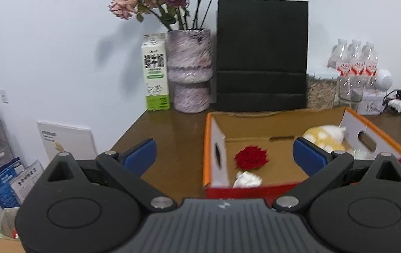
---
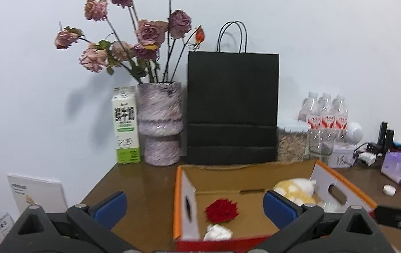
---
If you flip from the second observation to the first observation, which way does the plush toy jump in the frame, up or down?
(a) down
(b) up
(b) up
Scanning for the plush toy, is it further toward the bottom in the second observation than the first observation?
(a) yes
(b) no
(a) yes
